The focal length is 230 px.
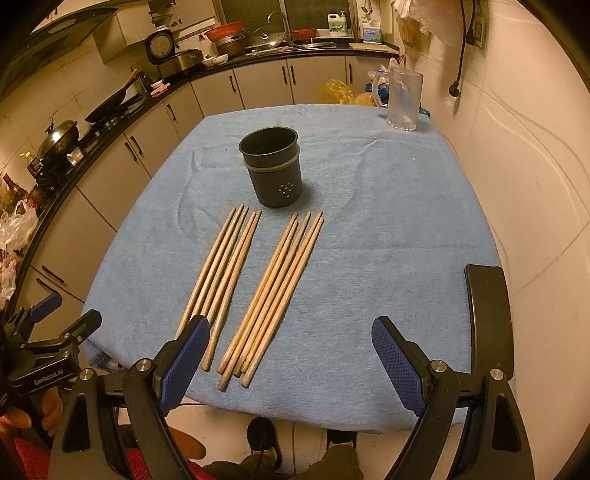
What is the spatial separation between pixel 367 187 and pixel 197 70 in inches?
66.07

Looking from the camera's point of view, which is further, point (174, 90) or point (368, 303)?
point (174, 90)

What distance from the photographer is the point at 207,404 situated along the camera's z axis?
0.19m

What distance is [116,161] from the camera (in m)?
0.81

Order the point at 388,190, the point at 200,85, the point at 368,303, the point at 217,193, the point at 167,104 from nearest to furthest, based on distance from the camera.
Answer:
the point at 368,303, the point at 388,190, the point at 217,193, the point at 167,104, the point at 200,85

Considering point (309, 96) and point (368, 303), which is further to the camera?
point (309, 96)

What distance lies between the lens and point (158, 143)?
1.08m

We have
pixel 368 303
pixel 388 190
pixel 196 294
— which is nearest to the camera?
pixel 368 303

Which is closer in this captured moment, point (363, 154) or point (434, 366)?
point (434, 366)

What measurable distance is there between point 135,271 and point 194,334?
0.31m

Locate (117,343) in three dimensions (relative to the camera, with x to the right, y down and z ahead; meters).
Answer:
(-0.259, 0.147, 0.230)

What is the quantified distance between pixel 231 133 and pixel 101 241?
31.84 inches

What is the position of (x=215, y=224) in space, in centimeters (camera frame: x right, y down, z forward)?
(-12.4, -2.5, 33.9)

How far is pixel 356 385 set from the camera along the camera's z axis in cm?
18.8

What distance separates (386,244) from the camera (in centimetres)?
28.3

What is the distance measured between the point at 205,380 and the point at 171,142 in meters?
1.44

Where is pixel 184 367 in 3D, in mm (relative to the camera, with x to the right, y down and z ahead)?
(-45, 51, 73)

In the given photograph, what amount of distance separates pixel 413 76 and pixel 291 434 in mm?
1184

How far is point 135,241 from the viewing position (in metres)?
0.34

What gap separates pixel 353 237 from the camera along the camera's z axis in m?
0.29

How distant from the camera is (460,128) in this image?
51.2cm

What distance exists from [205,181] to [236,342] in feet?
1.03

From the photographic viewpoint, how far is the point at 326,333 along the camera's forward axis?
226 mm
